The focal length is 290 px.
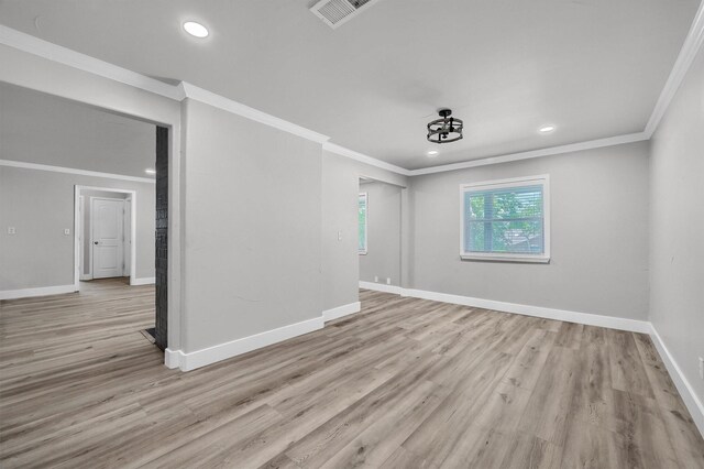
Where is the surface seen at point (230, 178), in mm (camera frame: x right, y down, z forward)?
(-1232, -563, 2982)

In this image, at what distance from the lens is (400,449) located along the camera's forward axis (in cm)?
168

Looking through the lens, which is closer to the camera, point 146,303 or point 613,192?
point 613,192

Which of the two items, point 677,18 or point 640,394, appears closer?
point 677,18

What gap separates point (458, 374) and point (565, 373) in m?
0.98

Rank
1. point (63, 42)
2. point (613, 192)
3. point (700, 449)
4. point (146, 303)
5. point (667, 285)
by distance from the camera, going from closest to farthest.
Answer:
point (700, 449)
point (63, 42)
point (667, 285)
point (613, 192)
point (146, 303)

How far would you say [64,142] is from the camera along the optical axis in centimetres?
426

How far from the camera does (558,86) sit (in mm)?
2641

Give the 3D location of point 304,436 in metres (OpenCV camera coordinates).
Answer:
(-0.29, 1.23, 1.79)

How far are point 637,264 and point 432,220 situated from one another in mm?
2904

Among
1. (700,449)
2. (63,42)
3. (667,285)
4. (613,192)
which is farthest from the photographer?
(613,192)

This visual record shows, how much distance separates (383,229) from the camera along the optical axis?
6.51m

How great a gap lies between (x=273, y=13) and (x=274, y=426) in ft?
8.42

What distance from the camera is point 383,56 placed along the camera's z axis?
2.22 m

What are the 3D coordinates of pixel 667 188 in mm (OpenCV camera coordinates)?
(3029, -439, 2828)

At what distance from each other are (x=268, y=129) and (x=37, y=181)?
221 inches

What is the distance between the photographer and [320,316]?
391 centimetres

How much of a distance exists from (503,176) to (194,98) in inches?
178

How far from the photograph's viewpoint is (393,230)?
249 inches

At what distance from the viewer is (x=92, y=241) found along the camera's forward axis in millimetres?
8023

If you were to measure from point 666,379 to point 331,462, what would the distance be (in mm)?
2951

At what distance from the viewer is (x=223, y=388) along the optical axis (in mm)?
2352

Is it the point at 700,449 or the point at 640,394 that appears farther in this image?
the point at 640,394
